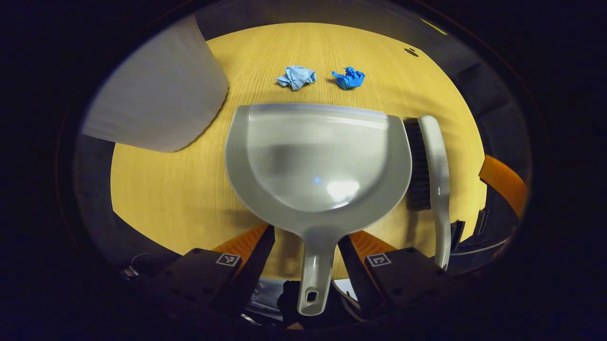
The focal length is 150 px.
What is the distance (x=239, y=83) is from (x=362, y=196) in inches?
9.22

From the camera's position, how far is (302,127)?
0.150 meters

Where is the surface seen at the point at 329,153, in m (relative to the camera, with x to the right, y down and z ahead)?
(0.026, -0.020, 0.150)

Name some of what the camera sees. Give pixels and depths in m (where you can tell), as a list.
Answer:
- light wooden table (166, 189)
- grey bin (161, 104)
- grey dustpan (317, 161): 0.150 m
- small broom (434, 161)

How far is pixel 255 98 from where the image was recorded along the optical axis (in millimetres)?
170

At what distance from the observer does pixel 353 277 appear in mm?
75

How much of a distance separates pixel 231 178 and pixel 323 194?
0.090 m

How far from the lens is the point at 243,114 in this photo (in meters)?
0.145

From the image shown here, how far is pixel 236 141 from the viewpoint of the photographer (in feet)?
0.459

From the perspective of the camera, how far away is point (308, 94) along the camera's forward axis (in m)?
0.170

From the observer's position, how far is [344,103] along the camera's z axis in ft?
0.554

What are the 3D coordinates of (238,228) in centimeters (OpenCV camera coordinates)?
(-7.7, 7.7, 15.7)

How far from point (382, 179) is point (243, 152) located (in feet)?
0.478

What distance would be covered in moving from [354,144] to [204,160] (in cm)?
18.0

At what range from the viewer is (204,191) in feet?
0.525
